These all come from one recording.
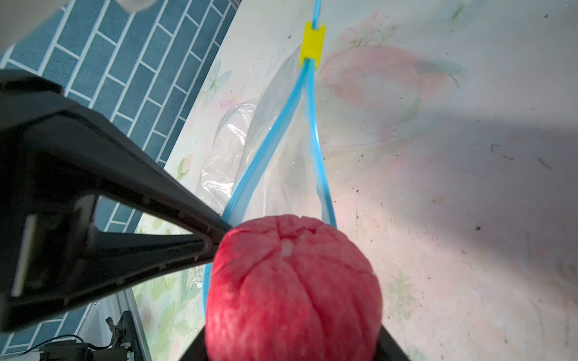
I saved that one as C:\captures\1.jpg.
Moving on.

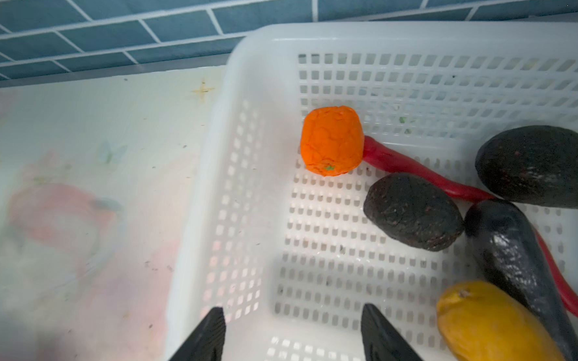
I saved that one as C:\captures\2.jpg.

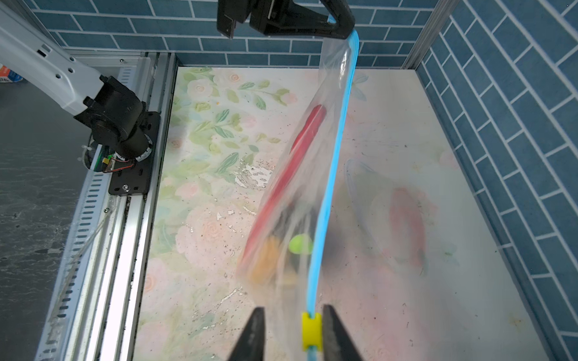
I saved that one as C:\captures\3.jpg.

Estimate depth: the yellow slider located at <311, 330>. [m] Around 0.077m.
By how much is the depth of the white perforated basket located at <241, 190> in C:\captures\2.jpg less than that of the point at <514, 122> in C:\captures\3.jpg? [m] 0.285m.
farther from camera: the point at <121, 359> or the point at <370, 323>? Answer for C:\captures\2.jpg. The point at <121, 359>.
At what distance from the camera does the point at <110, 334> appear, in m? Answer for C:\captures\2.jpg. Around 0.241m.
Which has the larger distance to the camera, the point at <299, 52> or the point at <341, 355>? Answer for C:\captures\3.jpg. The point at <299, 52>.
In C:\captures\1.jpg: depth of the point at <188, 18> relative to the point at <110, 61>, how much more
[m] Around 0.077m.
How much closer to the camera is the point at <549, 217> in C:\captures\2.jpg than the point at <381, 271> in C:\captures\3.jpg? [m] 0.216m.
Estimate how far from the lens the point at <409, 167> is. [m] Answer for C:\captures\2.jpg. Around 0.214m.
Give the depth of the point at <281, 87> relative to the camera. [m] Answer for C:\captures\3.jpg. Around 0.615m.
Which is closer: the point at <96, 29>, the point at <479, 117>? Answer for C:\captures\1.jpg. The point at <479, 117>.
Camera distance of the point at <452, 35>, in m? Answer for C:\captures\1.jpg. Around 0.228m.
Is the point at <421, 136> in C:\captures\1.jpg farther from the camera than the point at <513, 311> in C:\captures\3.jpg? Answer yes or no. No.
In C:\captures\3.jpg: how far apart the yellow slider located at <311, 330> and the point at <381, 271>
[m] Around 0.401m.
